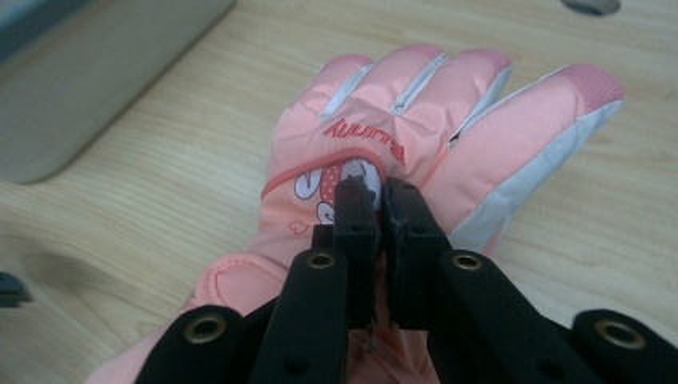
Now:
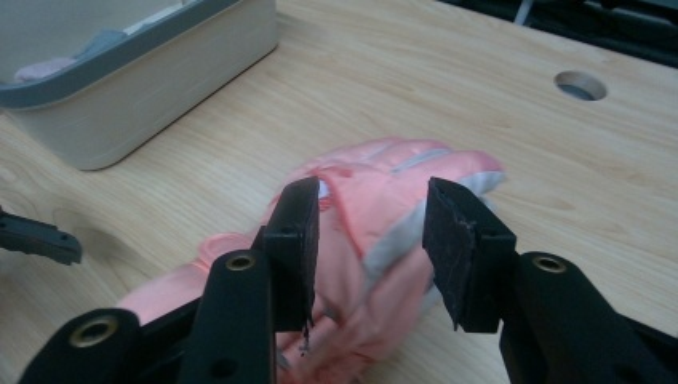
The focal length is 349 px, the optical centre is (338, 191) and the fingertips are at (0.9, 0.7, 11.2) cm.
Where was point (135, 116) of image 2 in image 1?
[73, 106]
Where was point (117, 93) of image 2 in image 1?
[41, 79]
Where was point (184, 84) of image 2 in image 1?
[130, 59]
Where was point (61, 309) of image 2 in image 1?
[22, 360]
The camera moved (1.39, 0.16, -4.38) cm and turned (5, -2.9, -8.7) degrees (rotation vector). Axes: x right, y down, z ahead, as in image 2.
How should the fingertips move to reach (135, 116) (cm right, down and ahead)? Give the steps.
Same point in image 1: (73, 106)
Lens distortion: small
Corrected for the turn = (73, 106) rotated by (-5, 2.9, 8.7) degrees = (118, 105)
Shift in x = 118 - 135 = -17 px
Pixels from centre = 118 - 338 = -220 px
Depth = (focal length × move right - pixels from centre × move ahead) / shift = (349 × 1.39 - (-220) × (-4.38)) / (-17) = (485.11 - 963.6) / (-17) = -478.49 / (-17) = 28.1 cm
Right of the camera ≈ -16.5 cm
Down from the camera ≈ -6.2 cm
From the fingertips = (right, down, depth) - fingertips = (-16.5, -6.2, 28.1) - (0.9, 0.7, 11.2) = (-17.4, -6.9, 16.9) cm
If I closed now, would that point be between the fingertips? no
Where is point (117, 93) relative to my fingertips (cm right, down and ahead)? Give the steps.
Same point in image 1: (41, 79)
Lens distortion: small
Corrected for the turn = (41, 79) rotated by (-5, 2.9, 8.7) degrees = (94, 76)
Shift in x = 94 - 117 = -23 px
Pixels from centre = 94 - 338 = -244 px
Depth = (focal length × move right - pixels from centre × move ahead) / shift = (349 × 1.39 - (-244) × (-4.38)) / (-23) = (485.11 - 1068.72) / (-23) = -583.61 / (-23) = 25.4 cm
Right of the camera ≈ -16.3 cm
Down from the camera ≈ -7.2 cm
From the fingertips = (right, down, depth) - fingertips = (-16.3, -7.2, 25.4) - (0.9, 0.7, 11.2) = (-17.2, -7.9, 14.2) cm
If I closed now, would that point be between the fingertips? no
